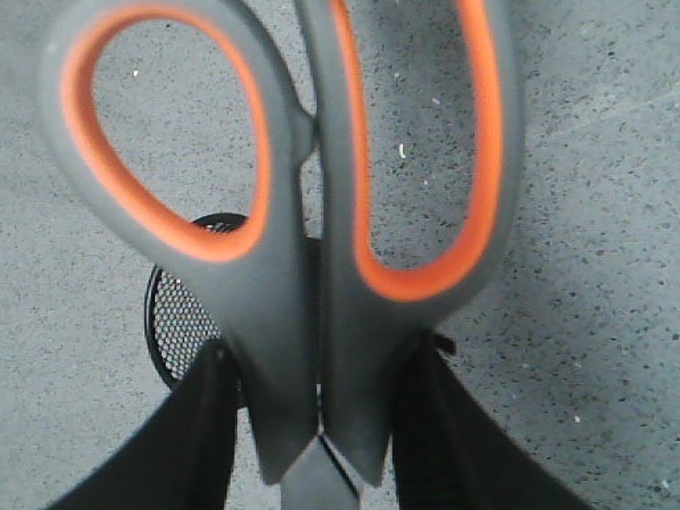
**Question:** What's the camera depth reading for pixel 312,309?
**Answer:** 121 millimeters

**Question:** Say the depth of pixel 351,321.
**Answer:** 118 millimeters

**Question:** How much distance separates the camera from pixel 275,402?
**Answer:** 118 millimeters

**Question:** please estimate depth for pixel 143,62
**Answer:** 477 millimeters

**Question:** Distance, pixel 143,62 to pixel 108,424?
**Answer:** 260 millimeters

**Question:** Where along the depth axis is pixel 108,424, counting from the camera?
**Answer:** 458 millimeters

